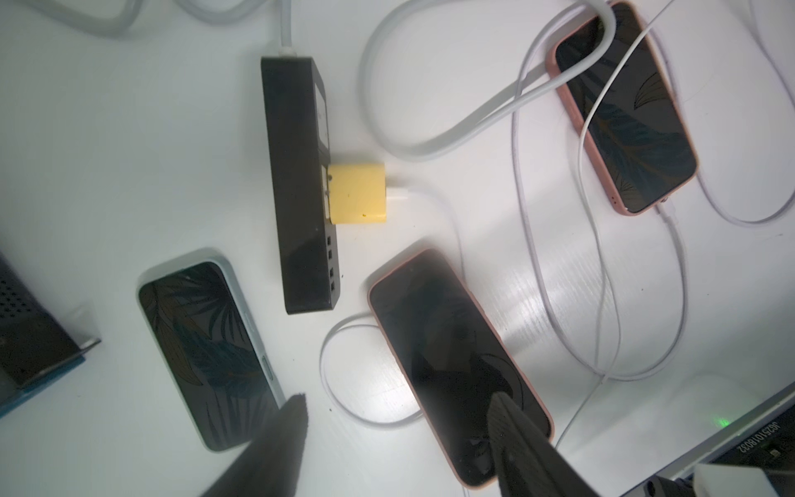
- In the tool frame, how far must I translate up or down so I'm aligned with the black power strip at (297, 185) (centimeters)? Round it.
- The gripper should go 4 centimeters up.
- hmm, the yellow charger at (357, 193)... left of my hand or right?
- Left!
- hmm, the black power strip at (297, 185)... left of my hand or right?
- Left!
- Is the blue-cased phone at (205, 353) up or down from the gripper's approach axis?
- The gripper should go down.
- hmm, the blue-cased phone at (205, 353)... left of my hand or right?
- Left!
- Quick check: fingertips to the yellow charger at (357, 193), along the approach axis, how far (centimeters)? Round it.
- Still 13 centimeters.
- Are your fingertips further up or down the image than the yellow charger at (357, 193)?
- The fingertips are further down in the image.
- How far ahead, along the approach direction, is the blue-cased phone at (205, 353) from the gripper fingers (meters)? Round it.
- Approx. 0.10 meters.
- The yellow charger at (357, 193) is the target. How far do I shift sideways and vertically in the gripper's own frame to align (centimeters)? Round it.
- Go 3 centimeters left and 3 centimeters up.
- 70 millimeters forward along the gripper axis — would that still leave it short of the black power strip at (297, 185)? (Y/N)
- Y
